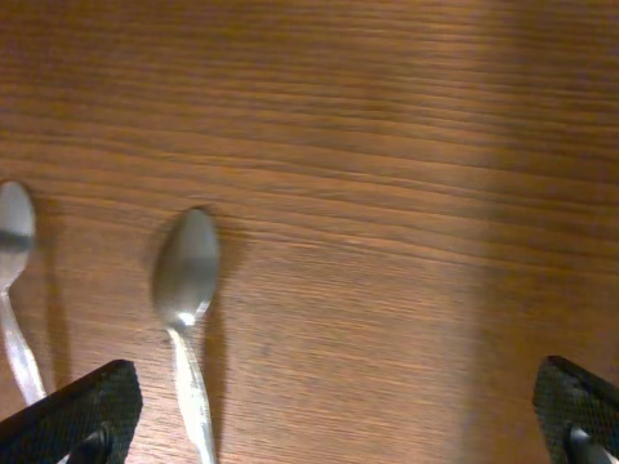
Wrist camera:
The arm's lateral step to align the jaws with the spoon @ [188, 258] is 0.058 m to the left.
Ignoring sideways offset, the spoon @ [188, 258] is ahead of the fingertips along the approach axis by 0.070 m.
